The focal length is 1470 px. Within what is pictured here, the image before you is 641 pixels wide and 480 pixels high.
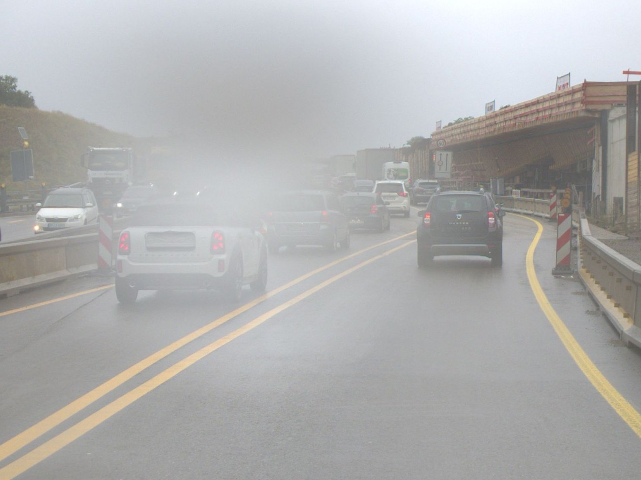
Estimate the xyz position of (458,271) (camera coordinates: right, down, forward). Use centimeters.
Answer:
(273, 62, 2908)

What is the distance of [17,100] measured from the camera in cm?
2005

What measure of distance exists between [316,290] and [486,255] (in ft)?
26.1

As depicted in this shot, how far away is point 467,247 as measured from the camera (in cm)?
3012

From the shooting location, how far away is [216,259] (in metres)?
20.7

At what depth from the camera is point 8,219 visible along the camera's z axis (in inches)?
807

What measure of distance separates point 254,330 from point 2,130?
5.26m

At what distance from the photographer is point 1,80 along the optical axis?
20.1m

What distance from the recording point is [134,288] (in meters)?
20.6

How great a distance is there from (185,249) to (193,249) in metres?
0.11

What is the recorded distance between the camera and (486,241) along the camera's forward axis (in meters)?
29.2

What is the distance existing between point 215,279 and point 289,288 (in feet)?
13.1

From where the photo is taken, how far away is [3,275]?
20.2 meters

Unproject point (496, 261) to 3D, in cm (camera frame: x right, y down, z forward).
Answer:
(348, 42, 2904)

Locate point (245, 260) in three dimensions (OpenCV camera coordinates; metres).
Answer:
(-1.06, 0.28, 20.78)

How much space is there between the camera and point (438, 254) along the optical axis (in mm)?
30288
